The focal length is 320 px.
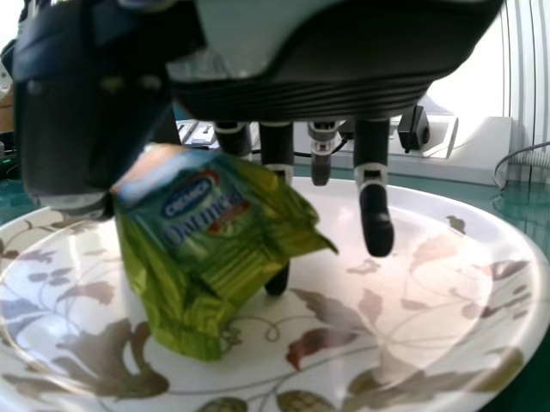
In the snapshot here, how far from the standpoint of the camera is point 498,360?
52 millimetres

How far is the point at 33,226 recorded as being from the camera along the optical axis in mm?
155

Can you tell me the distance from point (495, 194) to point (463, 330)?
1.066 ft

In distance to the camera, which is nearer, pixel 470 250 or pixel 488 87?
pixel 470 250

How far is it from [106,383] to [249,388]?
3.4 centimetres

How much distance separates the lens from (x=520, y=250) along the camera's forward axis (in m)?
0.114

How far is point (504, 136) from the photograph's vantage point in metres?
0.400

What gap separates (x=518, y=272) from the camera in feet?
0.322

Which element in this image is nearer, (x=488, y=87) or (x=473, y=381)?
(x=473, y=381)

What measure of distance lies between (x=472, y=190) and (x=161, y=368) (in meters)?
0.383

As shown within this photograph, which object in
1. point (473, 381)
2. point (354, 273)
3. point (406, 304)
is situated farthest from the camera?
point (354, 273)

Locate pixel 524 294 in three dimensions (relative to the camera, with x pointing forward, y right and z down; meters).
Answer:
(0.080, 0.069, 0.026)

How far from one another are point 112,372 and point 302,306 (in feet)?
0.193

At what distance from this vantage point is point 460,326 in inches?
3.27

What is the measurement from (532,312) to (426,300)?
38 mm

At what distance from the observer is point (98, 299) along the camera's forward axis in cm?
9.7

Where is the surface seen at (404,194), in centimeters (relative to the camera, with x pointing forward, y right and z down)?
(23.5, 8.4, -0.9)

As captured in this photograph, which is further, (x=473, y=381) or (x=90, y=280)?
(x=90, y=280)

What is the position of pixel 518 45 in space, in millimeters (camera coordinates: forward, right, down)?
(393, 352, -253)

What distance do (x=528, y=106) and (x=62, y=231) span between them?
0.585 meters

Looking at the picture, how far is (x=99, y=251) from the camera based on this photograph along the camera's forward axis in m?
0.139

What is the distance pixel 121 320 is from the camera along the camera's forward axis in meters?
0.087

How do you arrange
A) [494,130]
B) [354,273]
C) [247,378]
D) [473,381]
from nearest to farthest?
[473,381] < [247,378] < [354,273] < [494,130]
